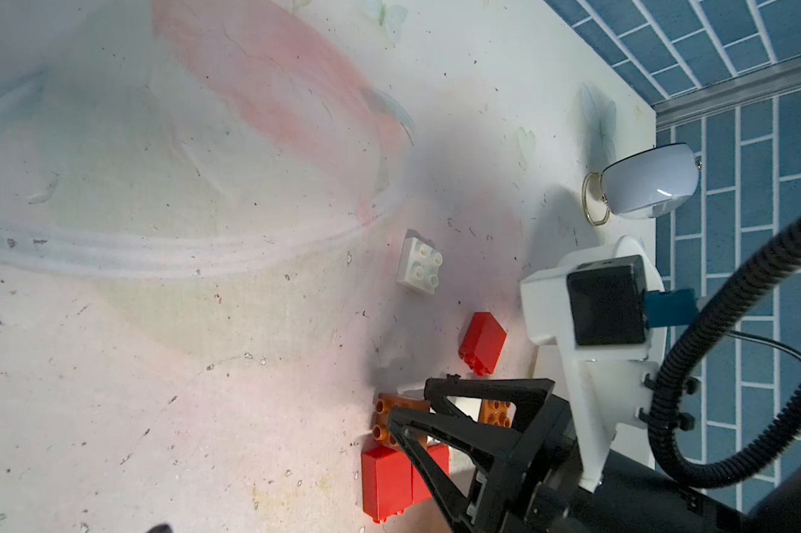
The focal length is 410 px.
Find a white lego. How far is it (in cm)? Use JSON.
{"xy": [419, 255], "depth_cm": 30.8}
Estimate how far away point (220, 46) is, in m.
0.218
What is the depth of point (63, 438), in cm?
17.5
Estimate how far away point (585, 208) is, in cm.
48.7
